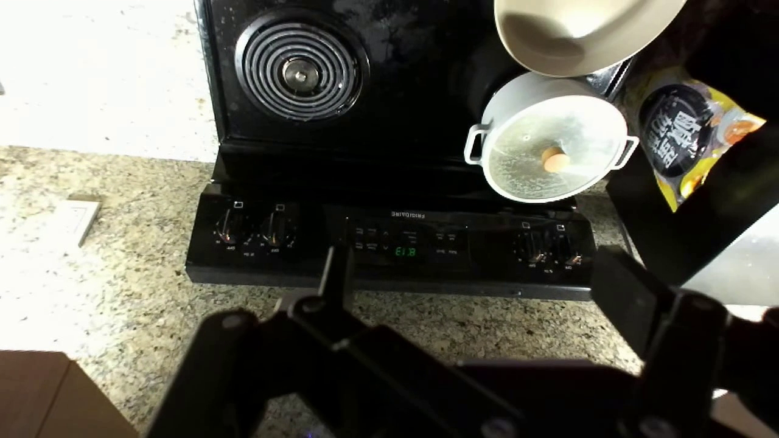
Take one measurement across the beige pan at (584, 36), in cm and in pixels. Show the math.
Real size ≈ 24.3 cm
Edges: (500, 38), (654, 38)
Size in pixels = 654 − 500 = 154 px
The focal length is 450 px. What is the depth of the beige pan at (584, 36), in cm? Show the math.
Distance from the camera = focal length × real size / size in pixels = 450 × 24.3 / 154 = 71.0 cm
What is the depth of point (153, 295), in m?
0.774
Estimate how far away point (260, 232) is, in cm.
77.2
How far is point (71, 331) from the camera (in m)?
0.719
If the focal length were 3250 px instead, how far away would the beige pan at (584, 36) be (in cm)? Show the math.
Distance from the camera = focal length × real size / size in pixels = 3250 × 24.3 / 154 = 512.8 cm
